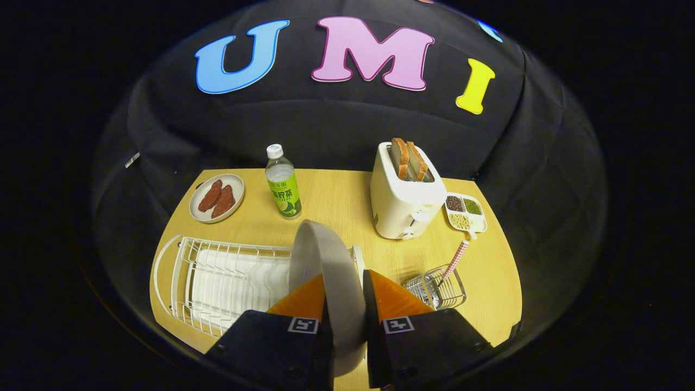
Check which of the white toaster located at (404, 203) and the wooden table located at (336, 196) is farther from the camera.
Farther: the wooden table
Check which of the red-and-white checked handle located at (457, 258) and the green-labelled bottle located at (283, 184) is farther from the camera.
Farther: the green-labelled bottle
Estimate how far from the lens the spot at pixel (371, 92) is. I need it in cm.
The spot at pixel (371, 92) sits about 43.4 cm away.
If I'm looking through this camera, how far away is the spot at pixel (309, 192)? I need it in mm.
Its depth is about 491 mm.
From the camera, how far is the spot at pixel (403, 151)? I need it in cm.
It's roughly 31.6 cm from the lens.
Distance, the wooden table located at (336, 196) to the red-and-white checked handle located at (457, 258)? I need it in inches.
That's roughly 13.9 in.
